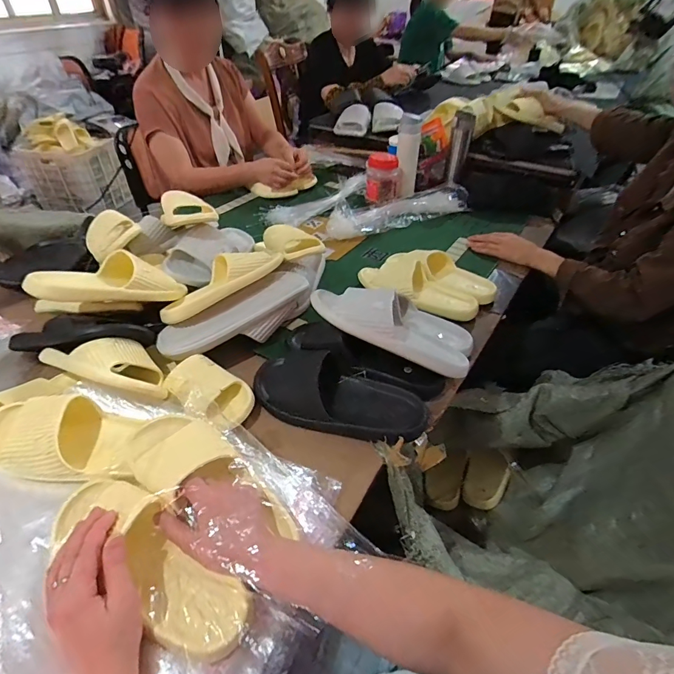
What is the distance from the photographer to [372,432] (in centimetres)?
58.9

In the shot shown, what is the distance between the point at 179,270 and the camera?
837 mm

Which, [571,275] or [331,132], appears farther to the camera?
[331,132]

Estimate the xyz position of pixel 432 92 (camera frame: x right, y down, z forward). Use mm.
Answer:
(423, -1087, 1819)

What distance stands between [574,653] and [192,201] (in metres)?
0.909

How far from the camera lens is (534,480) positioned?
0.893 metres

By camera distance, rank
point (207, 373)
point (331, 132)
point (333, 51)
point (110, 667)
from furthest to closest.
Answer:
point (333, 51)
point (331, 132)
point (207, 373)
point (110, 667)

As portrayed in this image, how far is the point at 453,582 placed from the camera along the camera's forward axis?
0.381 m

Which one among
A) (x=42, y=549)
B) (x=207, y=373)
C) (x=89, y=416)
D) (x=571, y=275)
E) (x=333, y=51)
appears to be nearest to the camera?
(x=42, y=549)

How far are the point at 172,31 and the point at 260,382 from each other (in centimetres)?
107.6

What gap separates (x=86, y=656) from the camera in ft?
1.151

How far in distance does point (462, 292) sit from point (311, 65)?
1760 millimetres

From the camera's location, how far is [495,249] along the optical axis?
39.68 inches

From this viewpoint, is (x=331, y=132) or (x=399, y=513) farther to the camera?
(x=331, y=132)

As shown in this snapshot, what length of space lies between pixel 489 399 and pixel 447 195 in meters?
0.654

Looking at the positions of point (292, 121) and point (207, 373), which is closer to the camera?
point (207, 373)

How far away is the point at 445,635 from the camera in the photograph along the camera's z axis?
362mm

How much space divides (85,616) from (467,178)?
1376mm

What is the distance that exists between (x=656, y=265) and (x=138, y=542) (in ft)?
3.153

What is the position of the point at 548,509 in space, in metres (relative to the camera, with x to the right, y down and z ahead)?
(0.432, 0.352, 0.836)

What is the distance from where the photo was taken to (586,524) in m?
0.724

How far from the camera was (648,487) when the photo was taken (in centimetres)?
63.6

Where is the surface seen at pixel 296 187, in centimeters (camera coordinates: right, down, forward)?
(-12.7, -46.2, 126.7)
